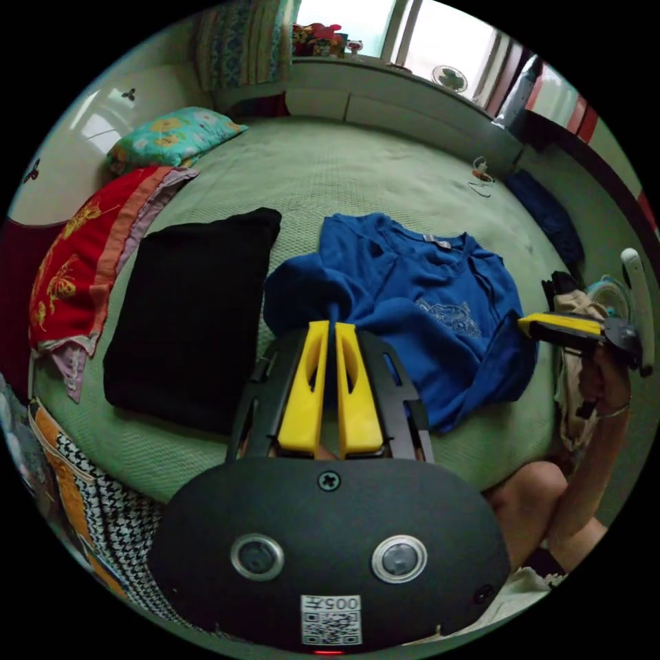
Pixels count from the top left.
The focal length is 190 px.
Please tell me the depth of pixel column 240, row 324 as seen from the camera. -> 21.8 cm
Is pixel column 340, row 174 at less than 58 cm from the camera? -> yep
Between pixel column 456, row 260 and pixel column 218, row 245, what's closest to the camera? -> pixel column 218, row 245
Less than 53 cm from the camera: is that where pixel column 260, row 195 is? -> yep
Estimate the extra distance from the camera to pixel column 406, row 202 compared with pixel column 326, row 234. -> 9.7 cm
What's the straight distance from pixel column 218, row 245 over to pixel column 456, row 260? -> 42.4 cm
